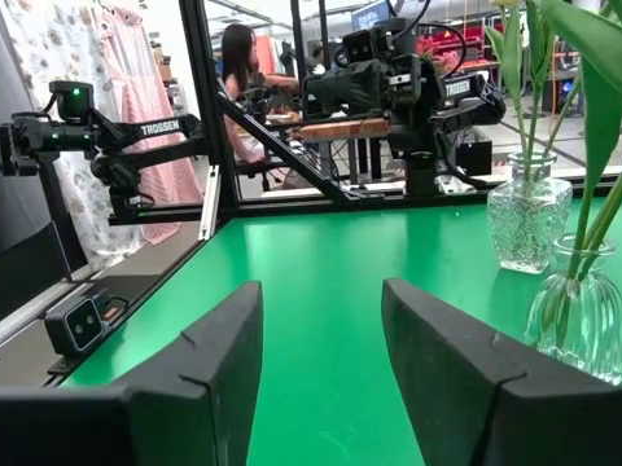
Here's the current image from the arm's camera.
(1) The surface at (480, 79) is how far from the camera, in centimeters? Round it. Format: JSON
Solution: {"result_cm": 79}
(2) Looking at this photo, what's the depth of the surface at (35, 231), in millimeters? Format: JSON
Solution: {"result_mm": 2891}
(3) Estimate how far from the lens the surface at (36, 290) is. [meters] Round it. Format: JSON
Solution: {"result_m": 2.97}
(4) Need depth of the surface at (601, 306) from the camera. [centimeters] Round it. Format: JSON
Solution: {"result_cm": 30}
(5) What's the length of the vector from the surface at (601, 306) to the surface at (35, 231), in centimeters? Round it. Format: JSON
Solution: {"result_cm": 340}
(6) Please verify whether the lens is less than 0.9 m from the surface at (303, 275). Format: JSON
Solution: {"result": true}
